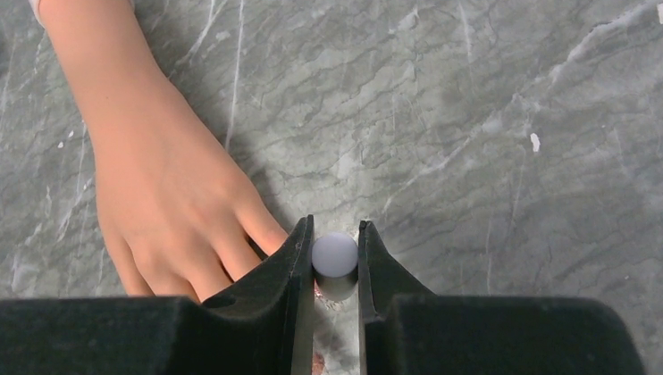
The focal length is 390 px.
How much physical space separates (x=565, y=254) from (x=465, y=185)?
0.164 feet

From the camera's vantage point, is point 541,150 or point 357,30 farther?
point 357,30

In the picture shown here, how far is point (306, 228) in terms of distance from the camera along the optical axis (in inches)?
5.20

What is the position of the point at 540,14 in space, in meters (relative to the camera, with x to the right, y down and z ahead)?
(0.094, -0.078, 0.167)

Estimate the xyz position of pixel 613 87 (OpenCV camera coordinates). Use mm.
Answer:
(120, -43, 156)

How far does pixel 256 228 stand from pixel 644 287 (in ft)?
0.549

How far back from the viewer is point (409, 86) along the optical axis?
7.28 inches

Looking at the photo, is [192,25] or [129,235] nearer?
[129,235]

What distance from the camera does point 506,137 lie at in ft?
0.554

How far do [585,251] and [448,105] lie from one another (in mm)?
86

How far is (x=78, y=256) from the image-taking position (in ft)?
0.810

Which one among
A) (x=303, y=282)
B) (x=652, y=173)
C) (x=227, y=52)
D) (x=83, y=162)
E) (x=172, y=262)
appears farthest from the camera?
(x=83, y=162)

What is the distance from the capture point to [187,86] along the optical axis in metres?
0.229

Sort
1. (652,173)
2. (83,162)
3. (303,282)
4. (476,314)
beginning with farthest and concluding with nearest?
(83,162), (652,173), (303,282), (476,314)

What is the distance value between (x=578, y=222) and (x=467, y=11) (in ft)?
0.355

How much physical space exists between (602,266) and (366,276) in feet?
0.399

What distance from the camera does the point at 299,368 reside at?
9.7cm

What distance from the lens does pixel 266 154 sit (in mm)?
208

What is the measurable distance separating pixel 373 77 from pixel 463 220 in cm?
8.2

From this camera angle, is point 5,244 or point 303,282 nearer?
point 303,282

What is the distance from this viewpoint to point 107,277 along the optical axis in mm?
238

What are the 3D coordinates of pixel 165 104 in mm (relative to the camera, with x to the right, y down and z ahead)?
(-83, -42, 198)

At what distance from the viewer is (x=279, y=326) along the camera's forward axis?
2.89 inches
